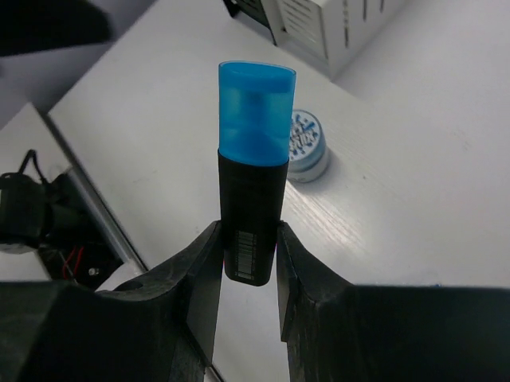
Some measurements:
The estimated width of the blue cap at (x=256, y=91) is 2.4 centimetres.
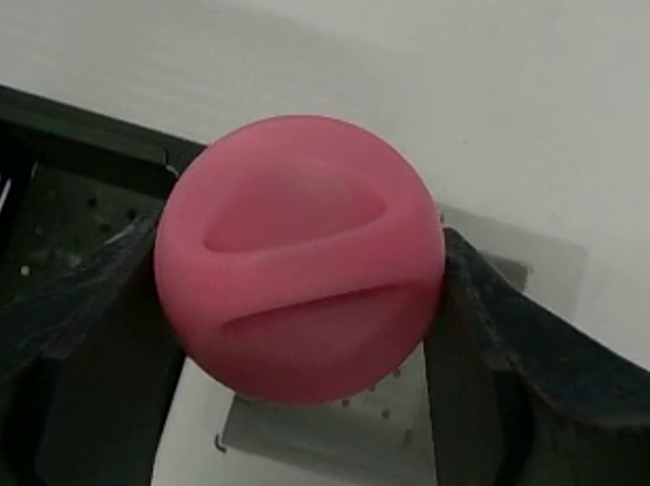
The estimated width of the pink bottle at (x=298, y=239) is 4.3 centimetres.
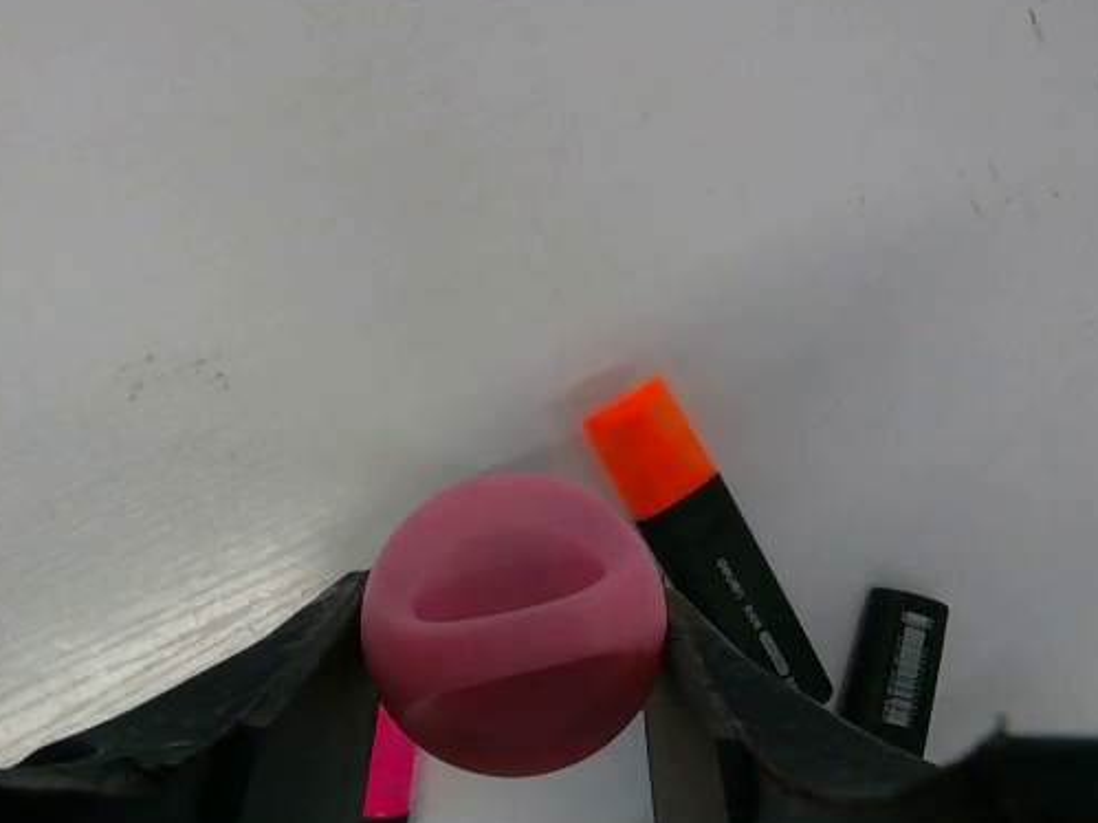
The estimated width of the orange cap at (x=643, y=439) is 2.6 centimetres.
